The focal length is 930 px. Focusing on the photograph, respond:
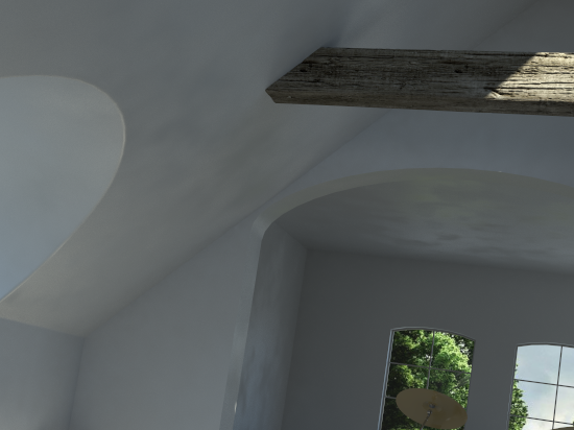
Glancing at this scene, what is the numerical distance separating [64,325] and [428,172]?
2423 millimetres

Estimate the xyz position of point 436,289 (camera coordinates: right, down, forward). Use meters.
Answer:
(1.71, 0.86, 10.63)

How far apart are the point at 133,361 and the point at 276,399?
15.7 ft

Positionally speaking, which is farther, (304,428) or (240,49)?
(304,428)

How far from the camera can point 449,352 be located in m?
10.5

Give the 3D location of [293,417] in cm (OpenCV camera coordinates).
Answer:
(8, 237, 1070)

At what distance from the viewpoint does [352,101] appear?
183 inches

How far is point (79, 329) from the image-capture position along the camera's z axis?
5.81 metres

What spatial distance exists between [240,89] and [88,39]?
1115 millimetres

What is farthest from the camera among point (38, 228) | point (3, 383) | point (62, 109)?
point (3, 383)

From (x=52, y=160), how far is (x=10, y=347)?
1.26 metres

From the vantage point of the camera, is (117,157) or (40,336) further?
(40,336)

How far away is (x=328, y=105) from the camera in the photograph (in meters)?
5.22

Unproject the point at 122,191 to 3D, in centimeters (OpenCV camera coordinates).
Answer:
(-83, -12, 466)

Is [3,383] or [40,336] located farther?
[40,336]

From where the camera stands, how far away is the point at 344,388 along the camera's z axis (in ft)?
34.9

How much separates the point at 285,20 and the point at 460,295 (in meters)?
6.85

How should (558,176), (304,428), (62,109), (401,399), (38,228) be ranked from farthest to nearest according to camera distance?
(304,428), (401,399), (558,176), (38,228), (62,109)

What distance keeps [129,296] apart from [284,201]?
3.79 feet

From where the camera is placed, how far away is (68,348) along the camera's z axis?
5.77 metres

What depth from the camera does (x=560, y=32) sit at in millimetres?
5627

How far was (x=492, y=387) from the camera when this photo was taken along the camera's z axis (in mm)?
10214

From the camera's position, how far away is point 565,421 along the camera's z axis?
10043mm
